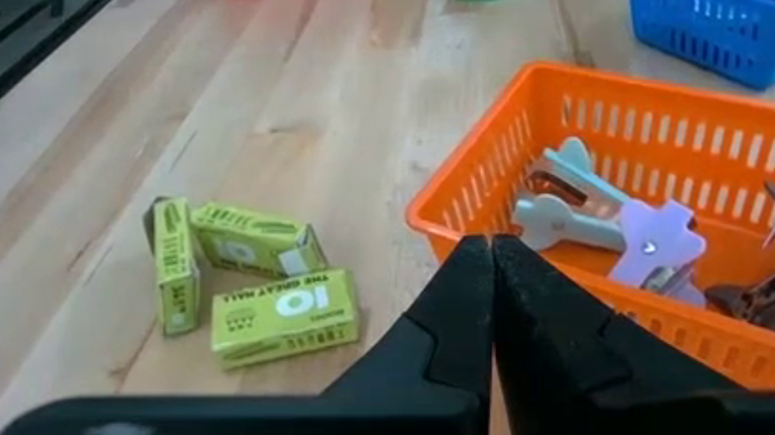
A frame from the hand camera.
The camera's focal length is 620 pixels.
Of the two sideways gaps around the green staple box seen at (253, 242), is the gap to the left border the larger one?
No
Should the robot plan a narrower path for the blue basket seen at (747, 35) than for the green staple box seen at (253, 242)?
No
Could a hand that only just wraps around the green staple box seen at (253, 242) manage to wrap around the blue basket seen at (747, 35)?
No
